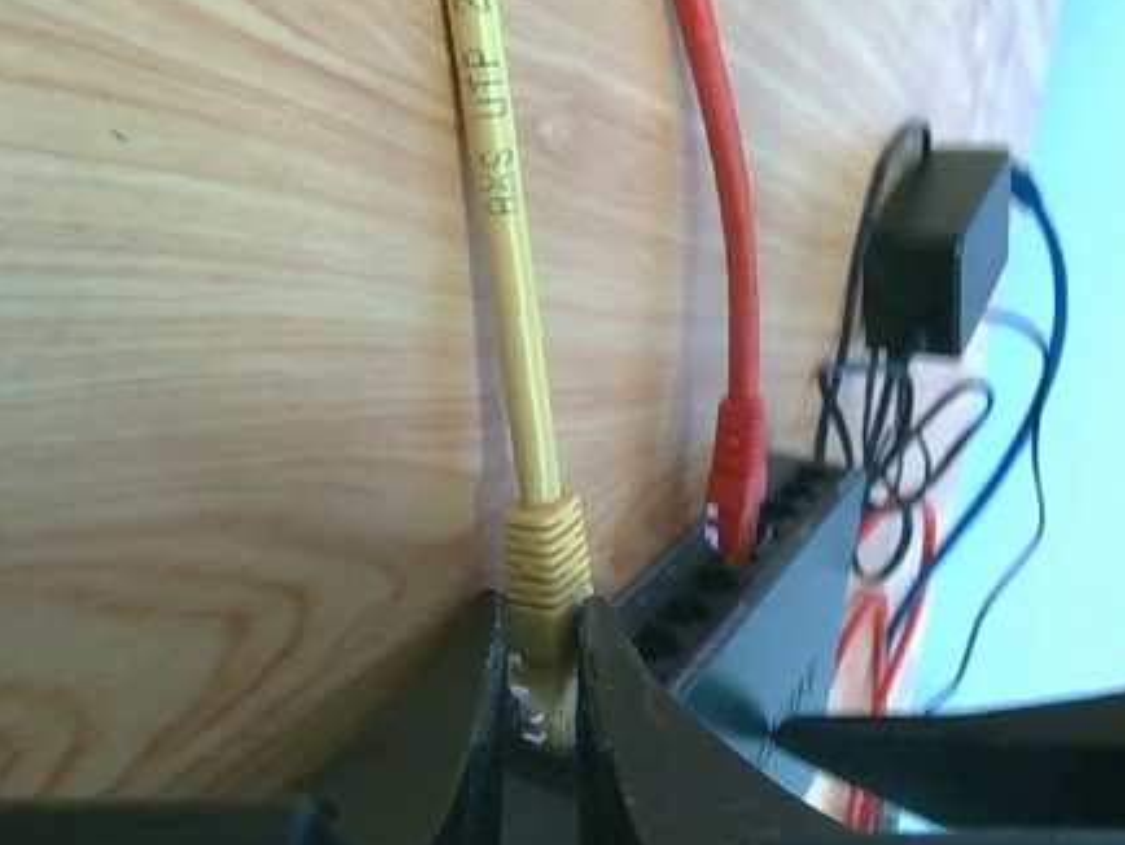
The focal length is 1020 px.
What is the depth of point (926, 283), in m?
0.32
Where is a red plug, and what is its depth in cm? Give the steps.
Location: (734, 488)
Edges: (736, 397), (736, 566)
Size in the image = 566 - 397 = 169 px
Physical size ≈ 3.5 cm
Distance = focal length · physical size / size in the image = 1020 · 3.5 / 169 = 21.1 cm
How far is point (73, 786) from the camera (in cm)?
9.0
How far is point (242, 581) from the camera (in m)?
0.10
